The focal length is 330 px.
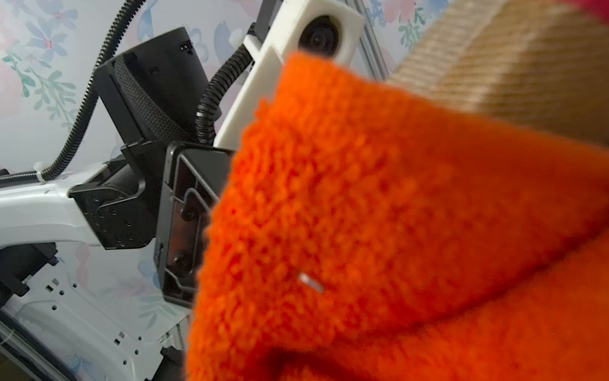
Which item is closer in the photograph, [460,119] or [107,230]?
[460,119]

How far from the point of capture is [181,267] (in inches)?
5.46

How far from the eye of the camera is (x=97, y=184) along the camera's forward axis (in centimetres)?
25.5

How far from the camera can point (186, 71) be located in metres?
0.22

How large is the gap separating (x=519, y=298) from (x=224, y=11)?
2.633 ft

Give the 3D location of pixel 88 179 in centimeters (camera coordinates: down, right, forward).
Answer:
(-0.8, -17.9, 26.2)

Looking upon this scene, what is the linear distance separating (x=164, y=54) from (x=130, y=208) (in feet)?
0.36

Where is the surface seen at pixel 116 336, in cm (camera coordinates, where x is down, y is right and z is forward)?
(18.2, -25.3, 42.0)

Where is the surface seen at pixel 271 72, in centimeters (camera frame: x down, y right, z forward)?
(-5.1, -1.6, 15.5)

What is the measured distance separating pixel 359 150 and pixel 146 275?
80.8cm

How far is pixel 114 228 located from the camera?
0.26 meters

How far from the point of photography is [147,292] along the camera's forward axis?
2.451 ft

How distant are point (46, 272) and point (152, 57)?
1.070 ft

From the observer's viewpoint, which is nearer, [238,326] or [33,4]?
[238,326]

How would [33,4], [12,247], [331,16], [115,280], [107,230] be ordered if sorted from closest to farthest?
1. [331,16]
2. [107,230]
3. [12,247]
4. [33,4]
5. [115,280]

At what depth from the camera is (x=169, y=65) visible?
211 mm

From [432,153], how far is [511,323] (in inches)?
1.06

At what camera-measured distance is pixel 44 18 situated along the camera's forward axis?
1.894 ft

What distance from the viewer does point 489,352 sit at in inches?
2.01

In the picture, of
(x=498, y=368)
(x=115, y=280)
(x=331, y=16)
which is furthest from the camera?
(x=115, y=280)

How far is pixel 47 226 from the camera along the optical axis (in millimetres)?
279

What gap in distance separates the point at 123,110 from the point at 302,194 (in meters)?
0.21

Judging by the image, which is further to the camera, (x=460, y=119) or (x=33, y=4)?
(x=33, y=4)
